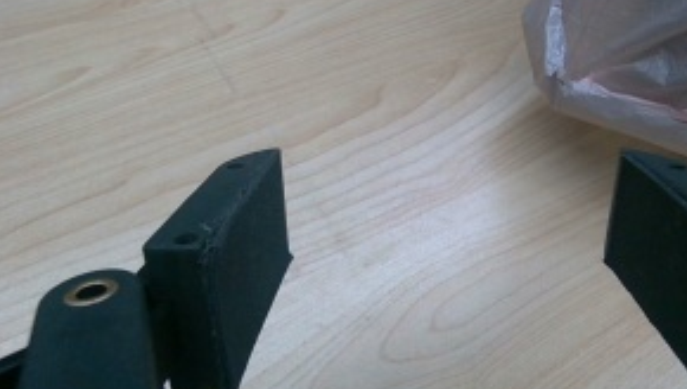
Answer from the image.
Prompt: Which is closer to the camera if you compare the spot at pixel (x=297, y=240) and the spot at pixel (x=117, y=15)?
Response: The spot at pixel (x=297, y=240)

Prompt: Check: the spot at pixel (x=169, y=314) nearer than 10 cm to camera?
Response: Yep

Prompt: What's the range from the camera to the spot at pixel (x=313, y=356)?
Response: Approx. 18.5 cm

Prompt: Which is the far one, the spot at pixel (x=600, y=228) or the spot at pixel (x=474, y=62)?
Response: The spot at pixel (x=474, y=62)

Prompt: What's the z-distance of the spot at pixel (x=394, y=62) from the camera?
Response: Approx. 28.9 cm

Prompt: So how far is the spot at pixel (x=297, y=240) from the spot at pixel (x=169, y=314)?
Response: Approx. 14.1 cm

